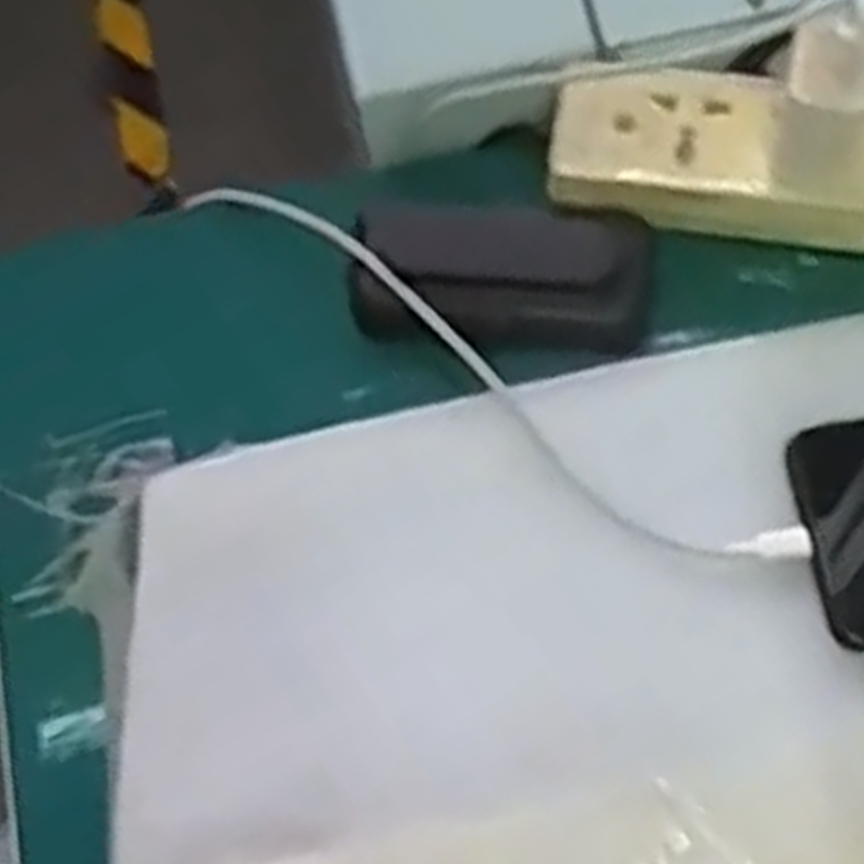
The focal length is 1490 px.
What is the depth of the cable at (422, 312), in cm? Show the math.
Endpoints: (195, 192), (768, 566)
True size ≈ 23.8 cm
Size in pixels = √((768 − 195)² + (566 − 192)²) = 684 px
Distance = focal length × true size ÷ size in pixels = 1490 × 23.8 ÷ 684 = 51.8 cm
